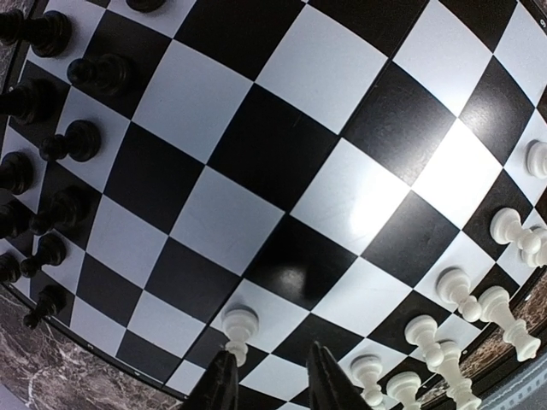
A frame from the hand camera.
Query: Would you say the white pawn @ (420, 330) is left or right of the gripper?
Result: right
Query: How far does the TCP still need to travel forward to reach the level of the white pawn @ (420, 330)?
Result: 16 millimetres.
